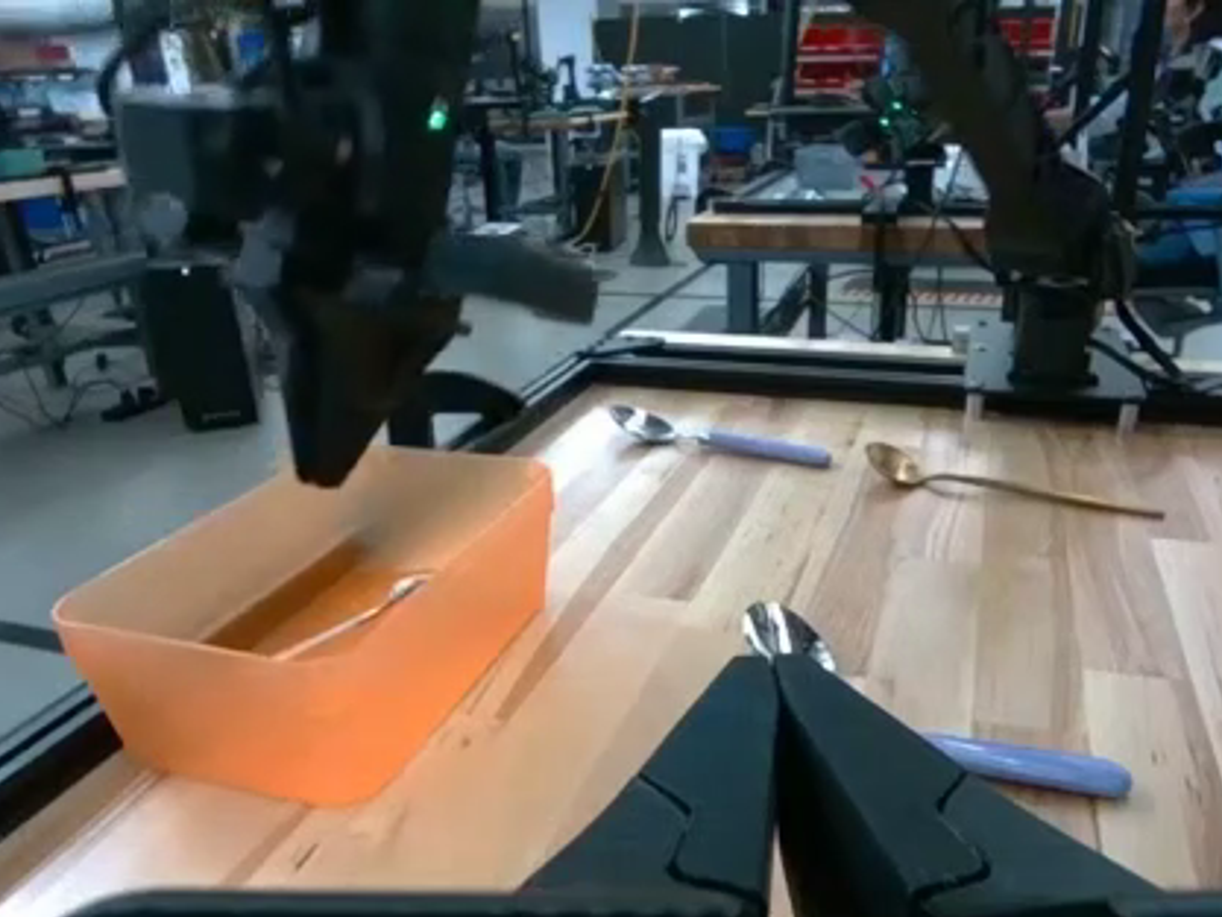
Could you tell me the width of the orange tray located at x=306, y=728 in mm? 195
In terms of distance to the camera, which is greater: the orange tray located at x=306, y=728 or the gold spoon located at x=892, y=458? gold spoon
